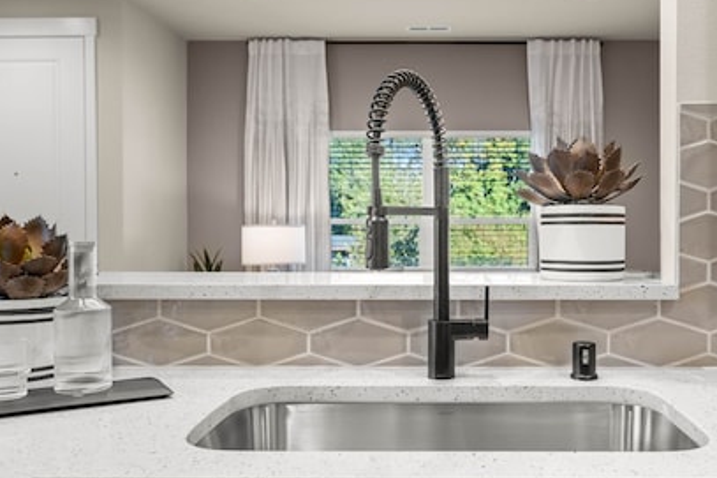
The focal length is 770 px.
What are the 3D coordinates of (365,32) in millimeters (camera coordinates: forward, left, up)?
(5632, -57, 1504)

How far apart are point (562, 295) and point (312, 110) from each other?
4.73m

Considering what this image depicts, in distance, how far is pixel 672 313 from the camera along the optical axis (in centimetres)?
130

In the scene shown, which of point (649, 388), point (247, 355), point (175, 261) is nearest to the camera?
point (649, 388)

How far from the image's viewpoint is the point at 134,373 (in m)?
1.37

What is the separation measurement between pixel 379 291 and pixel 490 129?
468cm

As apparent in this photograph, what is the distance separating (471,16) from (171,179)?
2.44 meters

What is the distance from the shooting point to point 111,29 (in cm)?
487

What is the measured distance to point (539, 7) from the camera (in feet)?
16.2

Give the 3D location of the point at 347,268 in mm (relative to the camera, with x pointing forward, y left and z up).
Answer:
(6029, 76, -233)

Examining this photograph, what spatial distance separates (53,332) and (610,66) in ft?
17.3

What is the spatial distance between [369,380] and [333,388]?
0.06m

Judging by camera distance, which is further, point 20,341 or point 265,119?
point 265,119

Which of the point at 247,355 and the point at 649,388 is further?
the point at 247,355

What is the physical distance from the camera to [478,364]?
52.9 inches

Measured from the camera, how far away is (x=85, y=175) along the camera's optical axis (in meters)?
4.89

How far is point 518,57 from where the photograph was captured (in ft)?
19.0

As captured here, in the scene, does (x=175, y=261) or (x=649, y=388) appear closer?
(x=649, y=388)

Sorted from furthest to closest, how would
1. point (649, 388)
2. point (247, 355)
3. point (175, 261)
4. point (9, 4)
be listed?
point (175, 261) → point (9, 4) → point (247, 355) → point (649, 388)

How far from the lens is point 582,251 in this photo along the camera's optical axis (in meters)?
1.35

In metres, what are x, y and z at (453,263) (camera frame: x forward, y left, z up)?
(5.98, -0.75, -0.19)

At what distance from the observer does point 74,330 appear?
3.94 ft

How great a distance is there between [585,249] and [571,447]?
354 mm
